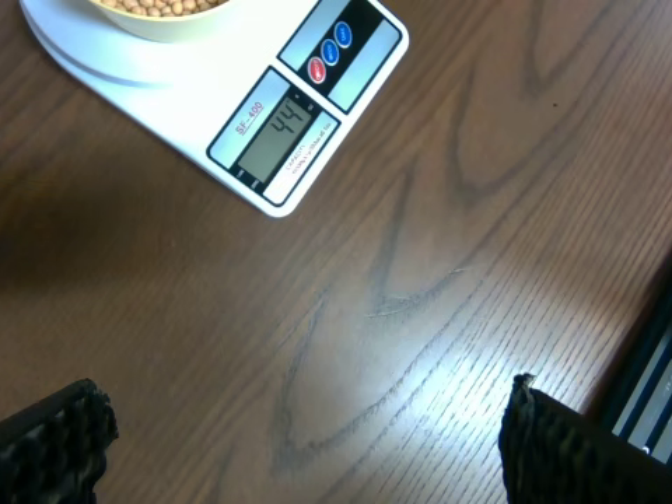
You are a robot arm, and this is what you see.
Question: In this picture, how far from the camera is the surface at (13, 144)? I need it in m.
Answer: About 0.262 metres

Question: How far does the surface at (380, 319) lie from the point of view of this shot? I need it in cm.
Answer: About 29.9 centimetres

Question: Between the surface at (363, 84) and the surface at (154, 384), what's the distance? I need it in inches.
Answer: About 8.9 inches

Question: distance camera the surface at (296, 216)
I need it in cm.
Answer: About 29.2 centimetres

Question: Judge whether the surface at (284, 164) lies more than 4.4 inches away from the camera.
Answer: Yes

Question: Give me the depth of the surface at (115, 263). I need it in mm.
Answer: About 270 millimetres

